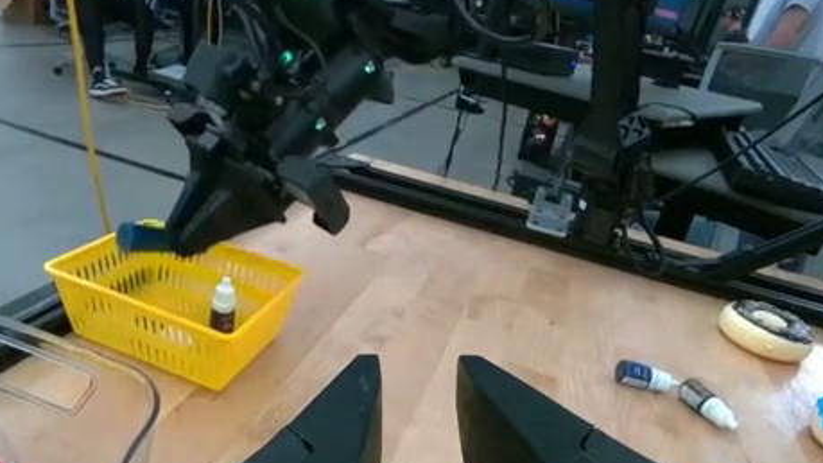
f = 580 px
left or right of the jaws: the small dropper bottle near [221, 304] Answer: left
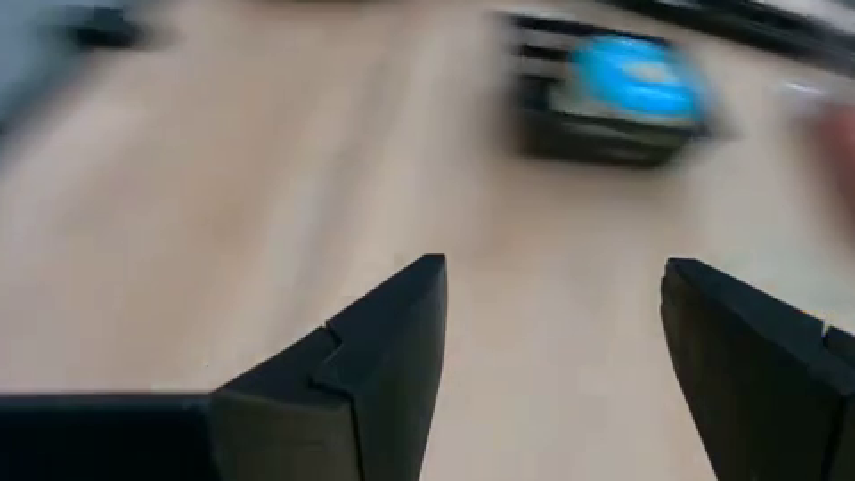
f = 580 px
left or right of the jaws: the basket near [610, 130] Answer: right
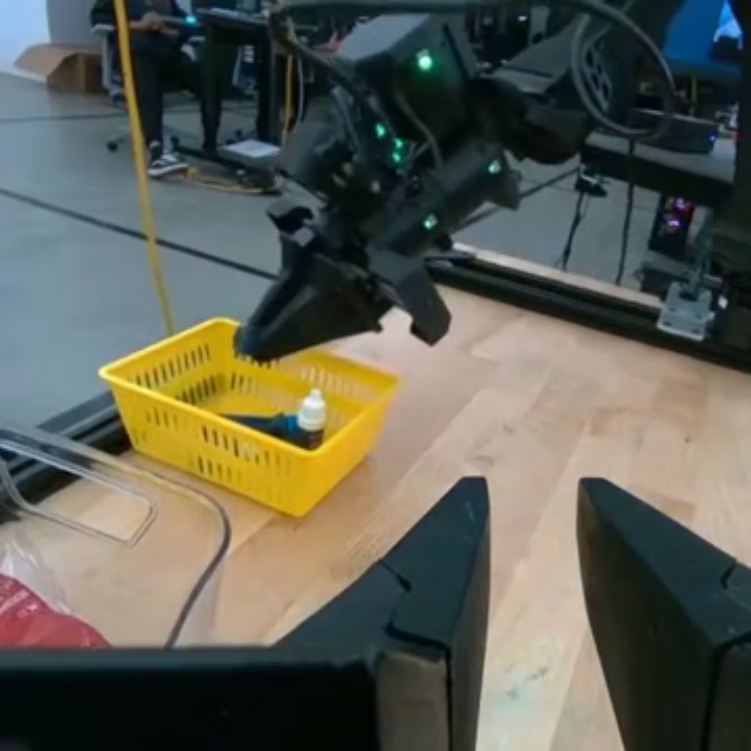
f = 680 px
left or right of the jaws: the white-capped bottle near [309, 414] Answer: left
